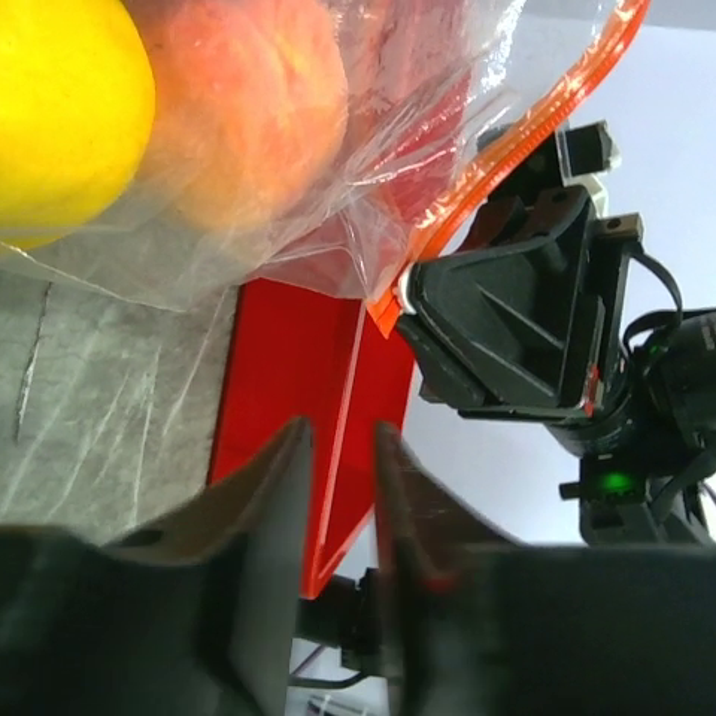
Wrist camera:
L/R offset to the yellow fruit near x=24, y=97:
4 centimetres left
